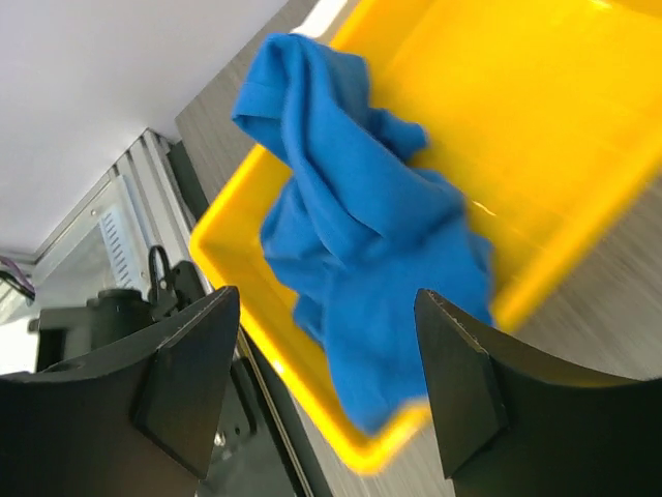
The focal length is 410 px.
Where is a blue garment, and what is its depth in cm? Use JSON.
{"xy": [364, 230], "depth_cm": 25.9}
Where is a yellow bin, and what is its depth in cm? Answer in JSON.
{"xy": [534, 95], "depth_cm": 30.7}
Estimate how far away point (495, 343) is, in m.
0.091
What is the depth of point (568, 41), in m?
0.302
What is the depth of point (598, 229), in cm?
22.3
